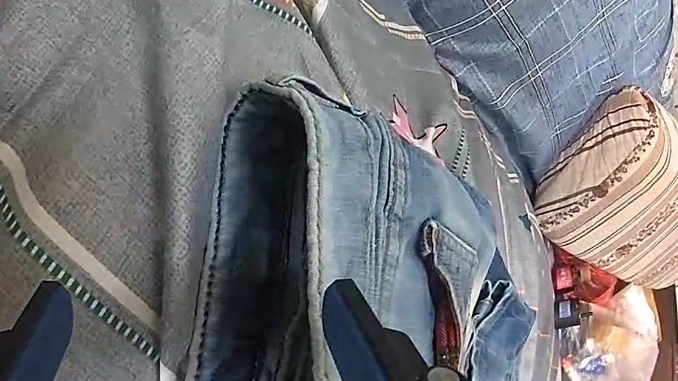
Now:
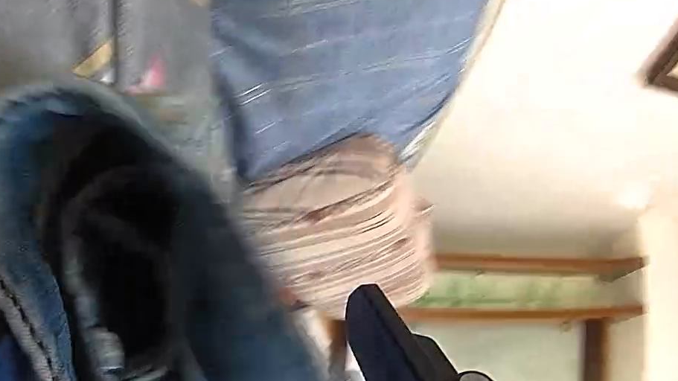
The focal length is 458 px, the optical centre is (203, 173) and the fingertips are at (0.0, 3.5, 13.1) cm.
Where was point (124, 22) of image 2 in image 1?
[348, 88]
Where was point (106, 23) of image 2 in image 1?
[339, 91]
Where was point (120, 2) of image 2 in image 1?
[339, 73]
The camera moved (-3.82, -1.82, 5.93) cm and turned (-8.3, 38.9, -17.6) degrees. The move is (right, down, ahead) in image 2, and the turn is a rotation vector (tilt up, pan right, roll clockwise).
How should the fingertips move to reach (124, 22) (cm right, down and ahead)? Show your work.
Match in image 1: (348, 88)
Lens distortion: too large to triangulate
Estimated depth ≈ 19.9 cm
Right of the camera ≈ -3.6 cm
Down from the camera ≈ -6.9 cm
Offset = (right, down, depth) - fingertips = (-3.6, -6.9, 19.9) - (0.0, 3.5, 13.1) = (-3.6, -10.4, 6.8) cm
Between the fingers? no
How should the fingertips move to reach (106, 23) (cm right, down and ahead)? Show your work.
Match in image 1: (339, 91)
Lens distortion: too large to triangulate
Estimated depth ≈ 19.0 cm
Right of the camera ≈ -4.3 cm
Down from the camera ≈ -6.6 cm
Offset = (right, down, depth) - fingertips = (-4.3, -6.6, 19.0) - (0.0, 3.5, 13.1) = (-4.3, -10.1, 5.9) cm
Between the fingers? no
